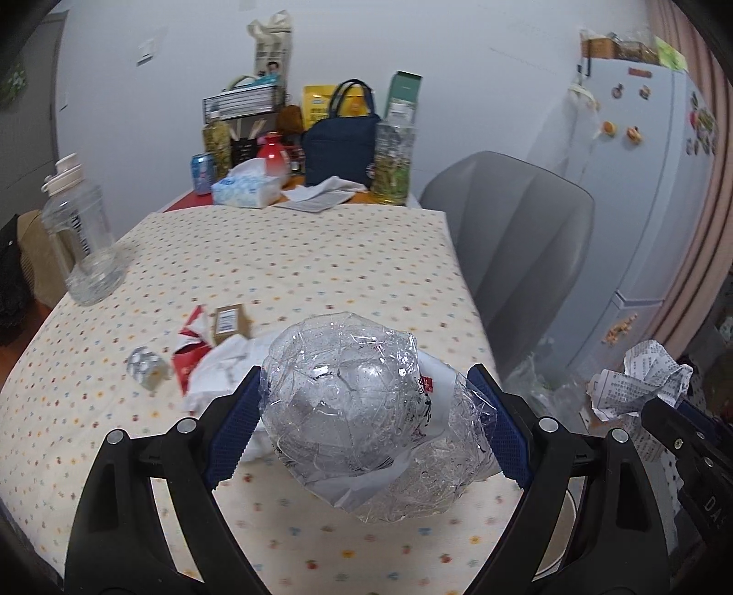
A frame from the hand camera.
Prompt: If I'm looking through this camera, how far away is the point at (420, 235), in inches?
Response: 19.5

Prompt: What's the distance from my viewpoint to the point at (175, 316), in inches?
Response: 11.3

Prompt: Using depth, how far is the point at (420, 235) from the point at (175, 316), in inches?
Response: 16.3

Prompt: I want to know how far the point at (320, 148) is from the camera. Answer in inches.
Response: 24.2

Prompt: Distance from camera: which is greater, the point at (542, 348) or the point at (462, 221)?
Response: point at (542, 348)

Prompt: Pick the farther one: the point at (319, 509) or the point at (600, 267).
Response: point at (600, 267)

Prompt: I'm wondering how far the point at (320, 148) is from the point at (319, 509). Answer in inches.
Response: 27.1

